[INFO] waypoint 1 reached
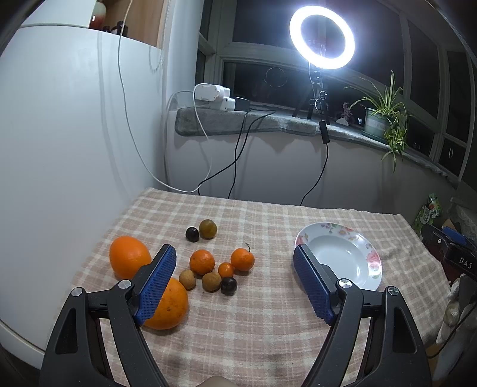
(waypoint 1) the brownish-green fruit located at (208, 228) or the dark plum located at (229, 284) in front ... dark plum
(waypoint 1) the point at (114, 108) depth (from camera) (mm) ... 280
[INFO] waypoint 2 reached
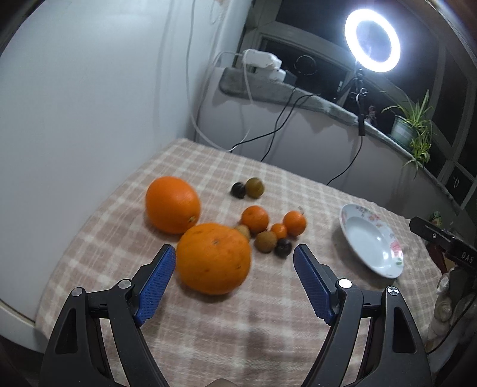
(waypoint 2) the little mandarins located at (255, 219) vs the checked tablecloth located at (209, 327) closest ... checked tablecloth
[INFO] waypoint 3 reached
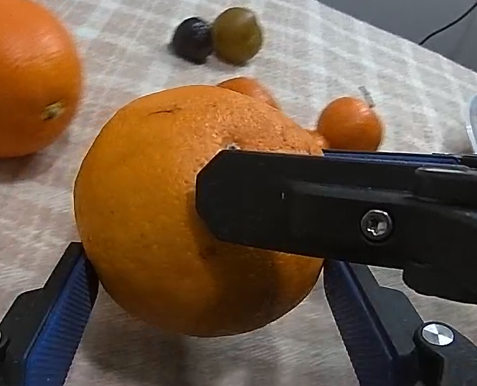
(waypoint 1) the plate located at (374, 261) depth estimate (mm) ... 254
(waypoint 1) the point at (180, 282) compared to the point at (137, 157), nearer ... point at (180, 282)
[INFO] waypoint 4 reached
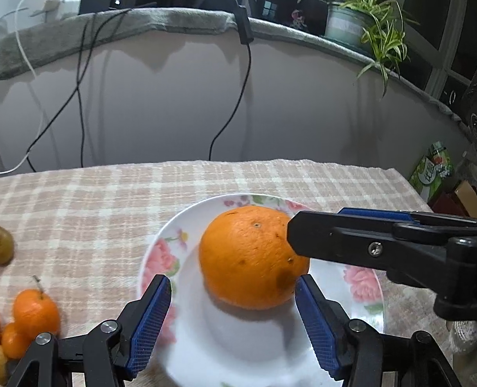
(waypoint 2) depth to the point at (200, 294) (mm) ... 166
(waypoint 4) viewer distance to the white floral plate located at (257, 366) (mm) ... 125
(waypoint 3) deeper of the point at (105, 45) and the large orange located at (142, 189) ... point at (105, 45)
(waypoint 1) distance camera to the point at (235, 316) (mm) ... 207
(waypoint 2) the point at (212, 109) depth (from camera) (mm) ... 521
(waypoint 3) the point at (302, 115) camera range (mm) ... 258
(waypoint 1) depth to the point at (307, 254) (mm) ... 98
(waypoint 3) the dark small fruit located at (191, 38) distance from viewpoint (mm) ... 244
